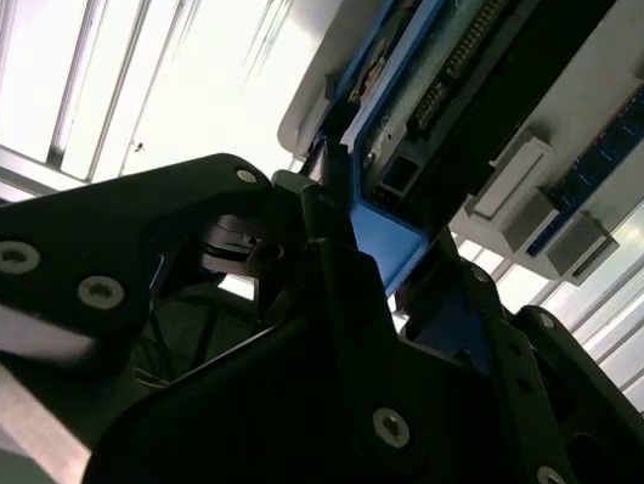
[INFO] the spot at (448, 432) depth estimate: 0.07 metres
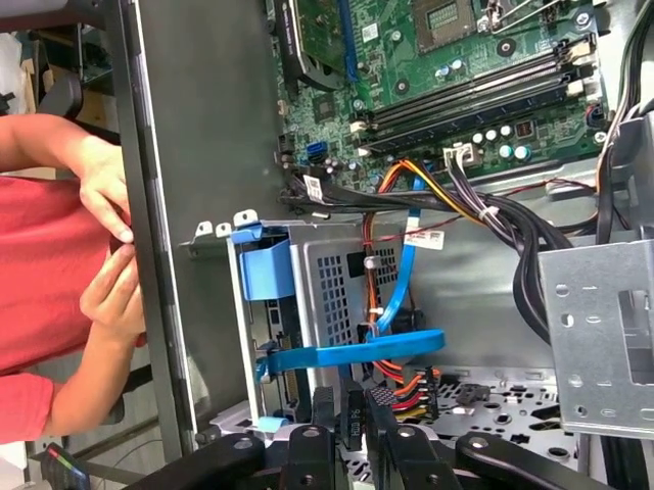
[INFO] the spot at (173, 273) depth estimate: 0.24 metres
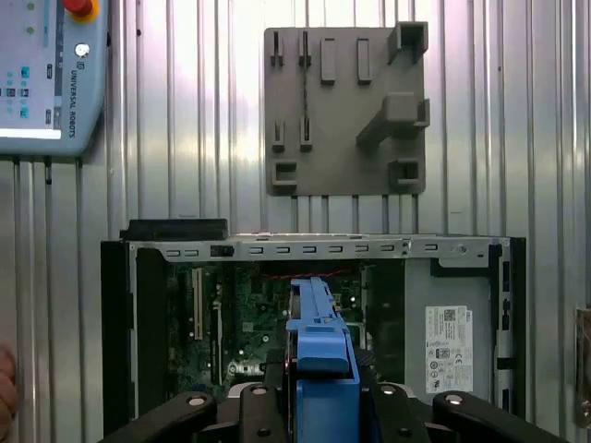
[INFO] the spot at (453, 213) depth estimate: 0.49 metres
